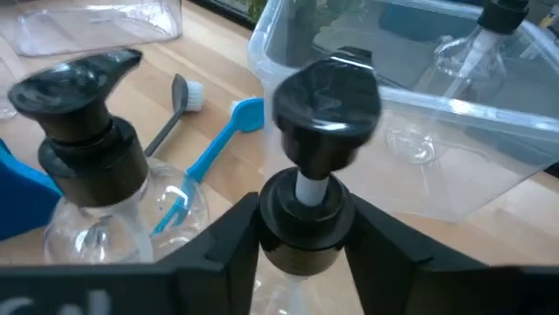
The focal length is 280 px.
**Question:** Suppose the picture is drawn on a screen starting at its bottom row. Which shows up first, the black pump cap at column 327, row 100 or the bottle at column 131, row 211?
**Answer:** The bottle.

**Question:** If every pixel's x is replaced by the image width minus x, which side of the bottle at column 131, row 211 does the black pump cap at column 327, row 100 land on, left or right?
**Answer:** Left.

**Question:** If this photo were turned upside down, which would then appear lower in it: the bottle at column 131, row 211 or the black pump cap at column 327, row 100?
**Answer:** The black pump cap.

